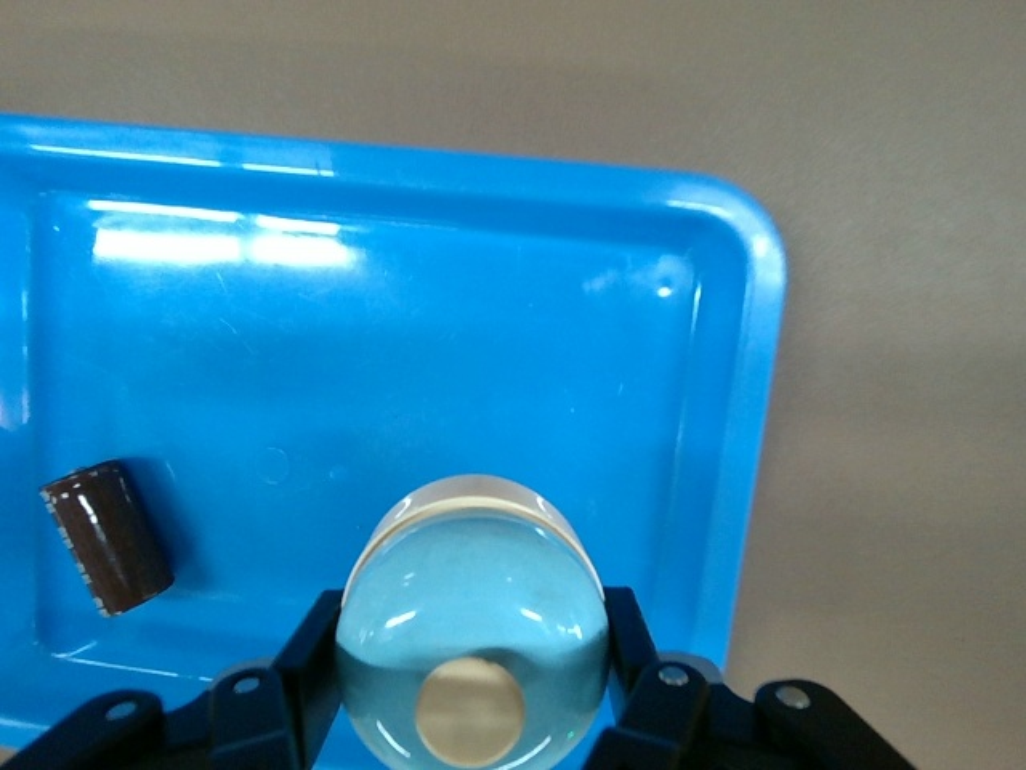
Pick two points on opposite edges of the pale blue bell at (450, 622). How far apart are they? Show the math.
Actual size ≈ 5.5 cm
Opposite edges: (339, 622), (608, 622)
Apparent size = 608 - 339 = 269 px
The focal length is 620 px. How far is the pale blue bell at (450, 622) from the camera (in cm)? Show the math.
Distance from the camera = focal length × actual size / apparent size = 620 × 5.5 / 269 = 12.7 cm
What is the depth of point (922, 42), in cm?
23.1
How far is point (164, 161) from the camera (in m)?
0.23
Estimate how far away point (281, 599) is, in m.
0.28
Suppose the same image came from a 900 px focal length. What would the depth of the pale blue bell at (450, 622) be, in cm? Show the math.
Distance from the camera = focal length × actual size / apparent size = 900 × 5.5 / 269 = 18.4 cm
